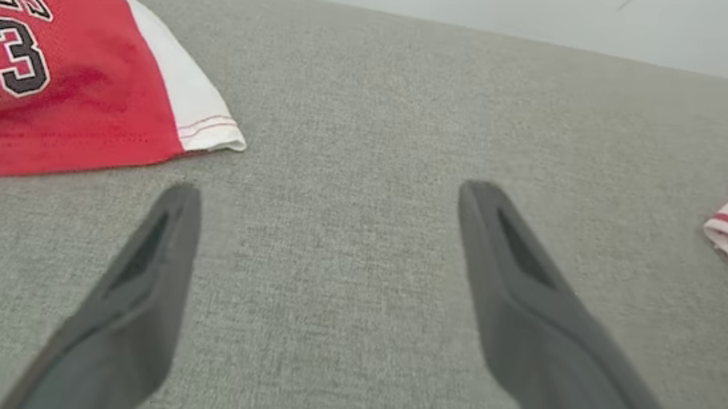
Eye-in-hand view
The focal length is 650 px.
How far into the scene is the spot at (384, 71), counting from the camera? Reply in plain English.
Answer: That's 36.6 cm.
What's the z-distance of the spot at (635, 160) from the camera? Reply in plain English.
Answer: Depth: 33.6 cm.
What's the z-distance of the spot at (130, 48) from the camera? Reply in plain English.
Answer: About 26.5 cm.
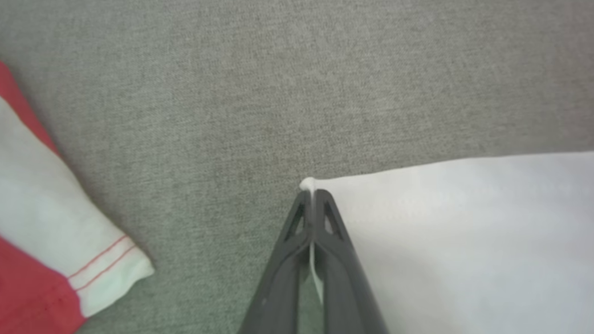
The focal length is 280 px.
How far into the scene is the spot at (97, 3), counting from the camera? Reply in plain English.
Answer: That's 14.5 cm.
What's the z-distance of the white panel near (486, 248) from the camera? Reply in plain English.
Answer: Depth: 9.7 cm.
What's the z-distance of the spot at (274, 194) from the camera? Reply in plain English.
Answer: About 10.8 cm.
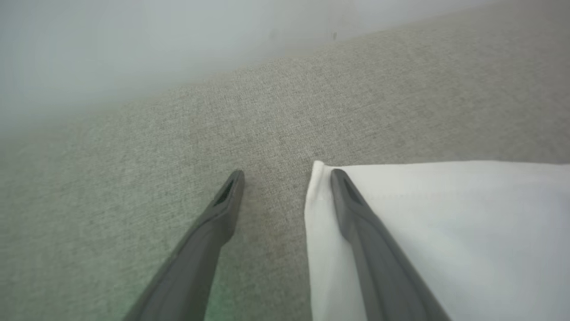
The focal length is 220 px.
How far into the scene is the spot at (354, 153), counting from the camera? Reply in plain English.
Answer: That's 12.1 cm.
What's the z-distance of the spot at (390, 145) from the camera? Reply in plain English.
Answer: Depth: 12.1 cm.
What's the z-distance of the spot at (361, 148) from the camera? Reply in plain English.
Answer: About 12.1 cm.
